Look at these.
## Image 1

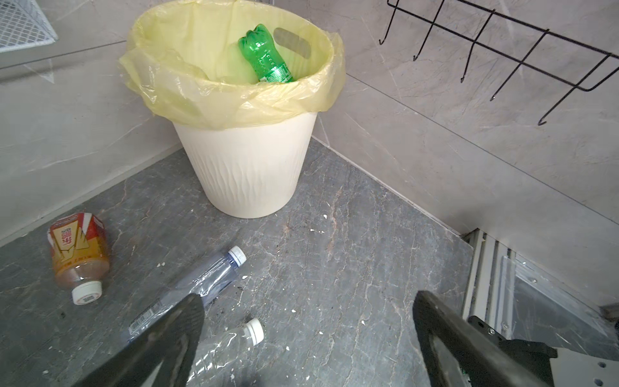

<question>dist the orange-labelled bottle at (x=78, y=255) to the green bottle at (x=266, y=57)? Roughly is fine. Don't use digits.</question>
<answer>forty-two centimetres</answer>
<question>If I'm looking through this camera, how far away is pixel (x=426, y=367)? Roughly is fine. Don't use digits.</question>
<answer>eight centimetres</answer>
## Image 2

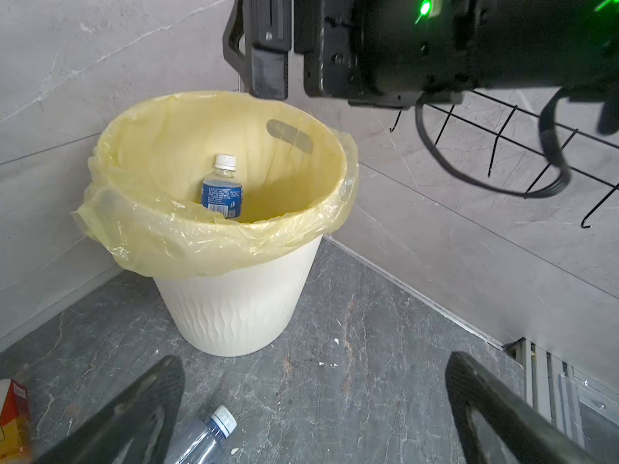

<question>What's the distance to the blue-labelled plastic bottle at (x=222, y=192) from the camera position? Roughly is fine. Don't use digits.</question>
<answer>forty-one centimetres</answer>
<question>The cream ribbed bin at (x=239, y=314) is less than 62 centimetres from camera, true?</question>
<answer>yes</answer>
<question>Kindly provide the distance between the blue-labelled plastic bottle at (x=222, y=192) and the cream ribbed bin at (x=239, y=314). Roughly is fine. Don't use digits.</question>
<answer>seventeen centimetres</answer>
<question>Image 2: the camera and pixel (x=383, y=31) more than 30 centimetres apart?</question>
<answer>no</answer>
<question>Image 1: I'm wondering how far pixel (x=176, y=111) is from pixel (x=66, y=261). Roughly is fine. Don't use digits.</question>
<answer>twenty-nine centimetres</answer>
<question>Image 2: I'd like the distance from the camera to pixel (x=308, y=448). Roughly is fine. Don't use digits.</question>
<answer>thirty-nine centimetres</answer>
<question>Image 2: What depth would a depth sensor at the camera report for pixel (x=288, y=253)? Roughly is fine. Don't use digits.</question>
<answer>twenty-seven centimetres</answer>
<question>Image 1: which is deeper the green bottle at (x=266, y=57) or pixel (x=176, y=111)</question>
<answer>the green bottle at (x=266, y=57)</answer>
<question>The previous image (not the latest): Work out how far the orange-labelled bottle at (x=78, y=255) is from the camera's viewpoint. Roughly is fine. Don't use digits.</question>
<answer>thirty-three centimetres</answer>
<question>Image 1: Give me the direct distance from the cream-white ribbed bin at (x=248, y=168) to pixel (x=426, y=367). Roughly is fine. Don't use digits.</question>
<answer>thirty centimetres</answer>
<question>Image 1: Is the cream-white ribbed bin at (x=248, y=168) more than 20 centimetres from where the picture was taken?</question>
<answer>yes</answer>
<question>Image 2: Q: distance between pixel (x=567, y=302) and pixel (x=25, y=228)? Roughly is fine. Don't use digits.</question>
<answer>eighty-six centimetres</answer>
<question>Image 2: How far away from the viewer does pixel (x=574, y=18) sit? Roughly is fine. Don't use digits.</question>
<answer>eight centimetres</answer>
